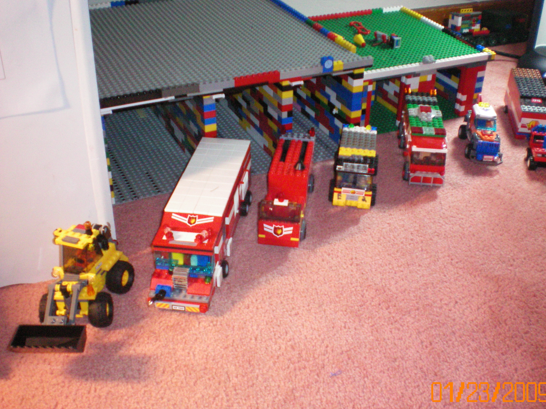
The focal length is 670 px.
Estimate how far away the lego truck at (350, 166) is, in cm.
90.8
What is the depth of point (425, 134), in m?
0.950
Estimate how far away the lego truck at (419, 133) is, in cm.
98.1
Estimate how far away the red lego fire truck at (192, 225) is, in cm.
78.5
